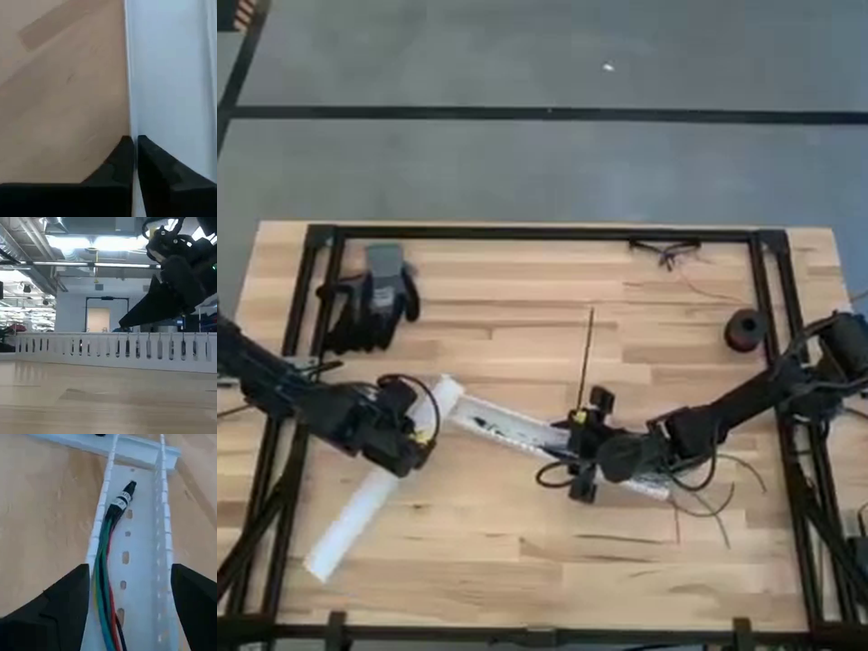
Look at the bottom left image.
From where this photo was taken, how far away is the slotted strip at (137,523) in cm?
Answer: I'd say 20.7 cm.
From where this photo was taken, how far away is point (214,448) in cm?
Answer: I'd say 31.4 cm.
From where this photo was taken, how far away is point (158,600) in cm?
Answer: I'd say 16.0 cm.
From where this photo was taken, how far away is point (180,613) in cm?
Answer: I'd say 9.6 cm.
